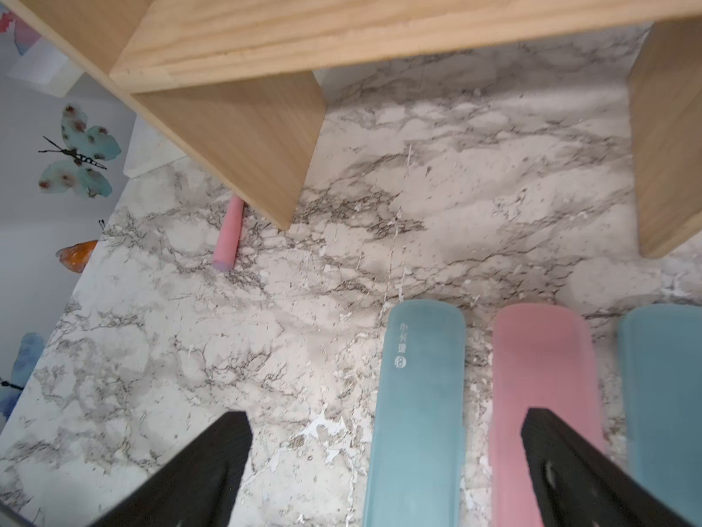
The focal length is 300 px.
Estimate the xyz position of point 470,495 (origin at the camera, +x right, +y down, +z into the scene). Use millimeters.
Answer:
(98, 176, 232)

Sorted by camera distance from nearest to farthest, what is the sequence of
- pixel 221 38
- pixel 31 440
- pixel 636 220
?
pixel 221 38
pixel 636 220
pixel 31 440

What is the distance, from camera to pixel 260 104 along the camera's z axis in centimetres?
32.7

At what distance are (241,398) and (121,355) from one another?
8.13 inches

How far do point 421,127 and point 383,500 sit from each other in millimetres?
375

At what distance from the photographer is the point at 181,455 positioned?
78 mm

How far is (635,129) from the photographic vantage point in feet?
0.877

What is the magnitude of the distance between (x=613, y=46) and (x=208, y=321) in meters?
0.573

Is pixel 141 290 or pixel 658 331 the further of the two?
pixel 141 290

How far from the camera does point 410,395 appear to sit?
9.96 inches

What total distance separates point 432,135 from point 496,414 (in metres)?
0.295

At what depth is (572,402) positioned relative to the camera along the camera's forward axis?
0.217m

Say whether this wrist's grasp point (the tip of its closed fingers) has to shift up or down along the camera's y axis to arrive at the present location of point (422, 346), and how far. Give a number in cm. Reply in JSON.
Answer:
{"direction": "down", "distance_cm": 2.0}

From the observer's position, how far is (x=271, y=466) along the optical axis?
297 millimetres

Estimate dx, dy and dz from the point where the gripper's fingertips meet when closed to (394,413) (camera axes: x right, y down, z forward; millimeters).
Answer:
(29, 71, 159)

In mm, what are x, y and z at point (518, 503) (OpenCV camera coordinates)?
(124, 164, 206)

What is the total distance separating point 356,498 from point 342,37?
0.318m

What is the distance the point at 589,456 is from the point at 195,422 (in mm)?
381

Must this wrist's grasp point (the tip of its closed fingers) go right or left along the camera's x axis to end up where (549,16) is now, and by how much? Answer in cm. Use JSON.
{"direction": "right", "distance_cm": 6.7}

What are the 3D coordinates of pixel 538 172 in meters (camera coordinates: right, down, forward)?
(0.201, -0.091, 0.296)

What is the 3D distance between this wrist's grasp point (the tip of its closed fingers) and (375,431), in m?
0.187

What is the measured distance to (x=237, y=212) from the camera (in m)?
0.420

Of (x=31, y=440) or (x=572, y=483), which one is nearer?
(x=572, y=483)

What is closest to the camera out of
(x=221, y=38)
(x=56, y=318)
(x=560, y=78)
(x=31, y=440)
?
(x=221, y=38)

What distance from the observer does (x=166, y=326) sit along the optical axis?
41.3 cm

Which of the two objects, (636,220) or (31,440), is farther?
(31,440)

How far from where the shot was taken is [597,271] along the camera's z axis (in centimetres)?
24.6
